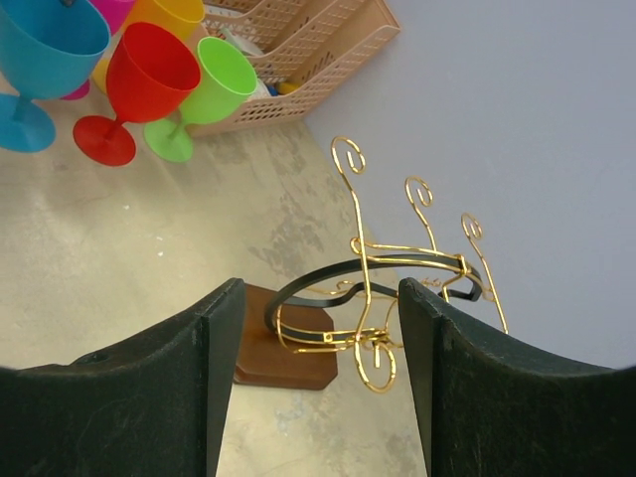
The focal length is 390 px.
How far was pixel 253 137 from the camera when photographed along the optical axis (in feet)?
2.34

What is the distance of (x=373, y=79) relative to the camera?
0.76 meters

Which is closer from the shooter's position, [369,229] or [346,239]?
[346,239]

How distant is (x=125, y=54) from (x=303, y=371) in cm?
44.1

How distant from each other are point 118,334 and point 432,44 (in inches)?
26.26

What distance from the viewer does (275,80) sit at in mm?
799

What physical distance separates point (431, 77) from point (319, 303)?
48.8 cm

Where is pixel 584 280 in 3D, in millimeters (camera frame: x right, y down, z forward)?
(468, 66, 694)

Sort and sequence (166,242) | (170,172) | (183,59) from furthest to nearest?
1. (170,172)
2. (166,242)
3. (183,59)

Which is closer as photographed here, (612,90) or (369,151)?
(612,90)

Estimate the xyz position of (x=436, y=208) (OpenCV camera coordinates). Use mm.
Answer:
(225, -72, 784)

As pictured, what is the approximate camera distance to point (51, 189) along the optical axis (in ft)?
1.41

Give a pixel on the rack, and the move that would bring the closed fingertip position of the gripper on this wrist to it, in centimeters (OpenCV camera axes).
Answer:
[367, 285], offset (3.7, 2.0, 18.5)

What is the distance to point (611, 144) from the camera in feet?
1.99

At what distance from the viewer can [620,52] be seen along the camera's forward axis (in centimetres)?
56.1

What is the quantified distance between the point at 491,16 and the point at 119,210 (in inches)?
25.02

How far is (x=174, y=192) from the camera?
1.787 ft

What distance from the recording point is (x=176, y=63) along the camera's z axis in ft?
1.44
